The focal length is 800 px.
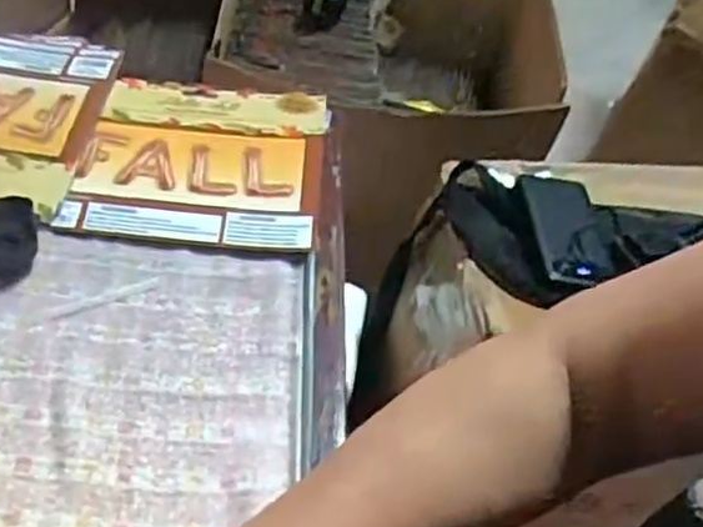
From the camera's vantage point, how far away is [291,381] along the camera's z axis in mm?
460

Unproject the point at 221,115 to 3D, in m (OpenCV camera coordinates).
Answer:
(-0.097, -0.111, 0.591)

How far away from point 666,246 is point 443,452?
1.804 feet

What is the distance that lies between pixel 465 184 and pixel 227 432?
0.504 meters

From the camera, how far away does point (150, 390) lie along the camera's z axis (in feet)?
1.454

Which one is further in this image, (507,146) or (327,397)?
(507,146)

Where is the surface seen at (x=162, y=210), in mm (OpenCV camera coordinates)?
(-126, -35, 523)

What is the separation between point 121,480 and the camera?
0.406 m

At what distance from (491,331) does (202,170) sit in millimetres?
306

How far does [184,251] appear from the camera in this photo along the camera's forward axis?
51.0cm

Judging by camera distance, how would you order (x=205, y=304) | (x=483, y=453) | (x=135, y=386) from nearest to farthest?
(x=483, y=453) → (x=135, y=386) → (x=205, y=304)

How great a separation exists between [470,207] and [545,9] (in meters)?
0.819

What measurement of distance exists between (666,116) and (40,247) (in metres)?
1.314

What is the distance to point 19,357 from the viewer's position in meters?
0.440

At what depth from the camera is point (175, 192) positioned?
53.3 centimetres

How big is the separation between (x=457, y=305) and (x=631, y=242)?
18.0 cm

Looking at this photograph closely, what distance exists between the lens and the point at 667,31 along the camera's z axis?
148.8 cm

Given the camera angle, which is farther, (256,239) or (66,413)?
(256,239)

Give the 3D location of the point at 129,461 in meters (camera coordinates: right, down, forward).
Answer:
(-0.118, 0.106, 0.414)

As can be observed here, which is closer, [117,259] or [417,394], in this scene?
[417,394]

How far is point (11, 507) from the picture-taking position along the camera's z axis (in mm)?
387

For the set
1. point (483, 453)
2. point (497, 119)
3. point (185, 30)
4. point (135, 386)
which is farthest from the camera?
point (185, 30)

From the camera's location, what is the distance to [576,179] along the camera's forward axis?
2.981 feet
